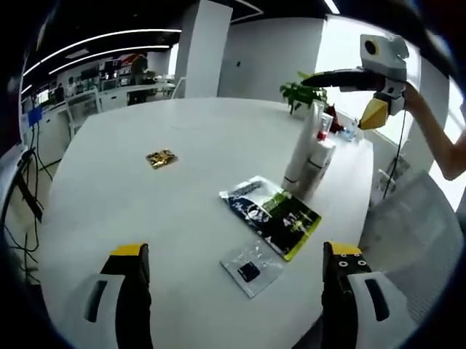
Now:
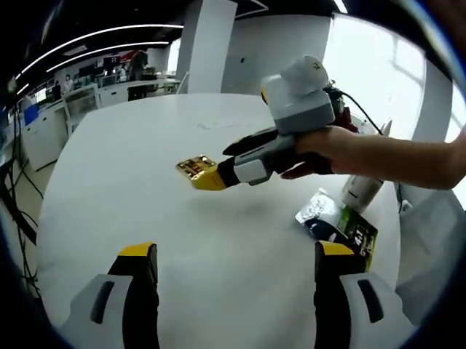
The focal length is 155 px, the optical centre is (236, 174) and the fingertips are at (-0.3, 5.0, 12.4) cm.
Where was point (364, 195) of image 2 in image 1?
[302, 181]
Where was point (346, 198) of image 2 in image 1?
[284, 183]
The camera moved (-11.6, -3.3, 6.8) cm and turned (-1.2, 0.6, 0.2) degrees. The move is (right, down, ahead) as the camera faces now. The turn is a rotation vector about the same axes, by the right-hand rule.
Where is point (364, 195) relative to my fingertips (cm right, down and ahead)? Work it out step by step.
Match in image 1: (302, 181)
Lens distortion: too large to triangulate
Depth ~ 21.0 cm
Right of the camera ~ 23.6 cm
Down from the camera ~ 4.0 cm
From the fingertips = (right, down, depth) - fingertips = (23.6, 4.0, 21.0) - (-0.3, 5.0, 12.4) = (23.9, -1.0, 8.6) cm
Would the fingertips close on that exact spot? no
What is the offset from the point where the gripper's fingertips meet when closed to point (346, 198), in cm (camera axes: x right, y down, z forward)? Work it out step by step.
Match in image 1: (284, 183)
Lens distortion: too large to triangulate
Depth ~ 23.4 cm
Right of the camera ~ 20.8 cm
Down from the camera ~ 4.6 cm
From the fingertips = (right, down, depth) - fingertips = (20.8, 4.6, 23.4) - (-0.3, 5.0, 12.4) = (21.1, -0.4, 11.0) cm
Would the fingertips close on that exact spot? no
